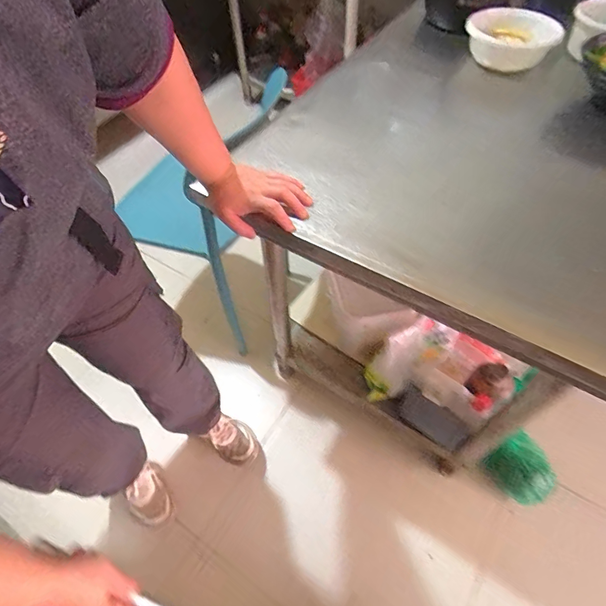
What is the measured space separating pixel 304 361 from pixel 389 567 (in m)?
0.512

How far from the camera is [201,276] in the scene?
1.385 m

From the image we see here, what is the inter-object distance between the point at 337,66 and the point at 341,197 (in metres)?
1.285

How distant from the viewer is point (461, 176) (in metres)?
1.066

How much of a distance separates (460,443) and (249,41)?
7.370ft

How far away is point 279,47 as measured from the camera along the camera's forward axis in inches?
80.12

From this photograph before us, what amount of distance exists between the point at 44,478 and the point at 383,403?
2.365 ft

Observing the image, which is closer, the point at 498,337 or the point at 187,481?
the point at 498,337

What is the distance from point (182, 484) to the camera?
1042mm

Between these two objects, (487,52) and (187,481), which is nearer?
(487,52)

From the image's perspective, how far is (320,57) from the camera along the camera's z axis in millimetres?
1583

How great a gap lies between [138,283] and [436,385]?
2.069 feet

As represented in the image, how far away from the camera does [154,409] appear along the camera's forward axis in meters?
0.841

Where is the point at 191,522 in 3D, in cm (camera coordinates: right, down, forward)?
(-27.7, 54.2, 99.1)

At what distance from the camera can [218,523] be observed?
3.281 ft

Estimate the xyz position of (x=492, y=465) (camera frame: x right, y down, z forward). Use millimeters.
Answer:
(466, 397, 990)

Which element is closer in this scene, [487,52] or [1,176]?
[1,176]

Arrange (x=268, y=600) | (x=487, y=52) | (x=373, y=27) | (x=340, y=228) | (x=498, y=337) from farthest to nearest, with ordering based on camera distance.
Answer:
(x=373, y=27)
(x=268, y=600)
(x=487, y=52)
(x=340, y=228)
(x=498, y=337)

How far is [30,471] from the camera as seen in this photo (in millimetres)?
551

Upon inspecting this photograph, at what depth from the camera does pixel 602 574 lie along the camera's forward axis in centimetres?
96.5

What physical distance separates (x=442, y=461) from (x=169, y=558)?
68.7 centimetres

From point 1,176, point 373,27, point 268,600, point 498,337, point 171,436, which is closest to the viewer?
point 1,176

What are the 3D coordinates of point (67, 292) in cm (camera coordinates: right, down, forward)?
(-25.4, -1.2, 41.8)
